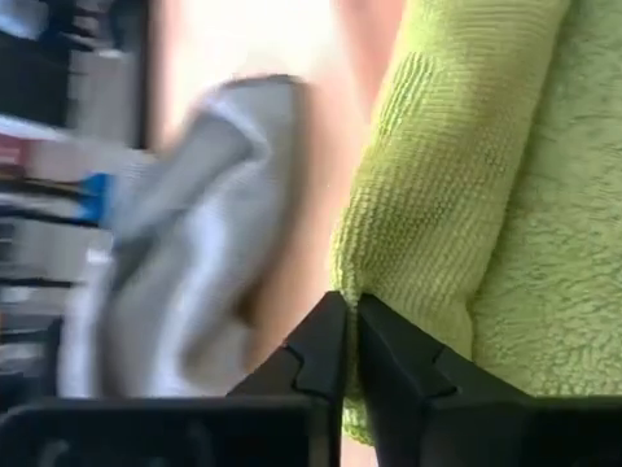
What's the spatial distance between the spot at pixel 614,260 and the spot at pixel 53,231 in centimetres? Reply in plain English.
Best guess: 329.4 cm.
How far does the camera sit from the spot at pixel 452,206 in centimetres? Reply in plain English.
Around 10.4 cm.
Is the spot at pixel 53,231 at a shallower depth than the spot at pixel 614,260? Yes or no?
no
Can you tell how far the spot at pixel 485,46 is from the camera in centimetres? Reply in plain English.
10.0 cm from the camera.
Now determine: the spot at pixel 388,235 or the spot at pixel 182,161, which is farther from the camera? Reply in plain English.
That's the spot at pixel 182,161.
